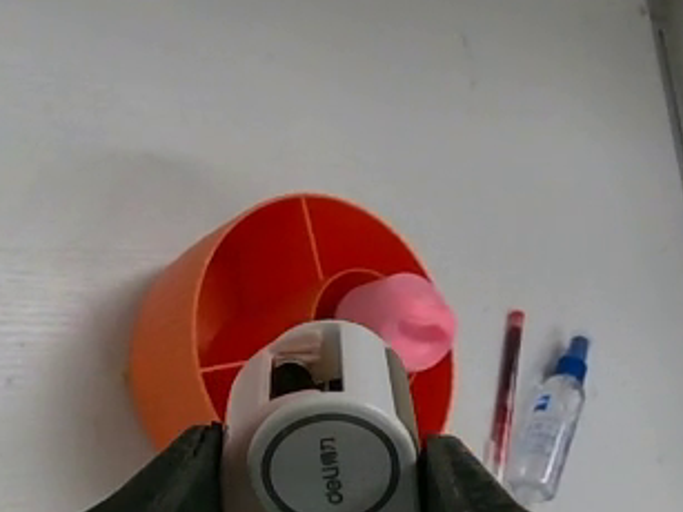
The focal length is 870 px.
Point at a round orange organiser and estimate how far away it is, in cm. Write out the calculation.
Pixel: (274, 272)
Edges: (130, 385), (375, 216)
Span in pixels = √((375 − 130)² + (385 − 216)²) = 298 px
True span ≈ 14.5 cm
Depth = focal length × true span / span in pixels = 870 × 14.5 / 298 = 42.3 cm
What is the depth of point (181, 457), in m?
0.13
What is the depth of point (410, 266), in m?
0.45
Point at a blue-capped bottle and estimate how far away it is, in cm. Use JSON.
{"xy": [550, 419], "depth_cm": 60.1}
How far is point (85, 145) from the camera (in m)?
0.45
